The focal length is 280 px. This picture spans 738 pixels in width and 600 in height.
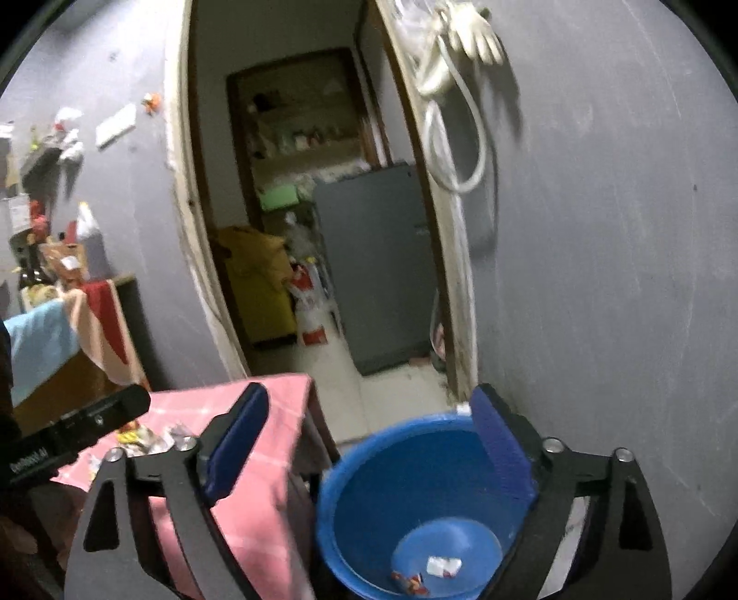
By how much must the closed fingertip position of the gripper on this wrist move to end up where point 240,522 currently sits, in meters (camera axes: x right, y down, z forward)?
(-0.106, 0.143, 0.039)

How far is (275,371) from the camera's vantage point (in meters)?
1.489

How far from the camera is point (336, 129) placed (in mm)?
1712

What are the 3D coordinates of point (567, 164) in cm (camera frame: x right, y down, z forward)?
(38.0, -27.1, 38.4)

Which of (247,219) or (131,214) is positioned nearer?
(131,214)

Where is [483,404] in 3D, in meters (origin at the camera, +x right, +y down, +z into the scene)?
(0.045, 0.038, 0.099)

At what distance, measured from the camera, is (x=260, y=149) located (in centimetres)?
167.2

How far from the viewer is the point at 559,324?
0.540 meters

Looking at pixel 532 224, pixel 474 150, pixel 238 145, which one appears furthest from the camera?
pixel 238 145

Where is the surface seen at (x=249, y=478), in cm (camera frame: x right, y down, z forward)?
(-11.0, 16.1, 21.5)

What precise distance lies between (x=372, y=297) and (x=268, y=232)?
1.029m

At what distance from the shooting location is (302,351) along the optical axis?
1.656 m

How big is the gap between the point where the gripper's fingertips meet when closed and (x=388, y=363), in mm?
1153

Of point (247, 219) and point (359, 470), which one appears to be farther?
point (247, 219)

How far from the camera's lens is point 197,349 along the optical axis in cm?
73.6

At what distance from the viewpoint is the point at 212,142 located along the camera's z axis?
1.532 metres

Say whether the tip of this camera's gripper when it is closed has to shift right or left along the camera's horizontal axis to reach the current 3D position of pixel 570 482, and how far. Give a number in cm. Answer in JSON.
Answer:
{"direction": "right", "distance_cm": 5.6}

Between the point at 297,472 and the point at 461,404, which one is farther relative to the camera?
the point at 461,404

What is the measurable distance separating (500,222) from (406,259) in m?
0.491

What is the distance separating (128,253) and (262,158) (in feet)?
4.585

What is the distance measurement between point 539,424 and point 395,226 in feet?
2.887

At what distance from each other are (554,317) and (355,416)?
2.612 ft

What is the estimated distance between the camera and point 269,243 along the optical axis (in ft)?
5.140

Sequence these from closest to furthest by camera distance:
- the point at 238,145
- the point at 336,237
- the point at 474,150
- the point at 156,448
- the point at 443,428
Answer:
the point at 156,448 < the point at 443,428 < the point at 474,150 < the point at 336,237 < the point at 238,145

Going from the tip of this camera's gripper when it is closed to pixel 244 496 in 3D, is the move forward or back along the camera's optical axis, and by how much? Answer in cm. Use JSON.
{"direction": "forward", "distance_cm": 6.5}

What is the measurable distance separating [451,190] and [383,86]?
3.992 feet

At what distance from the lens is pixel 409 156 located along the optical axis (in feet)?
4.295
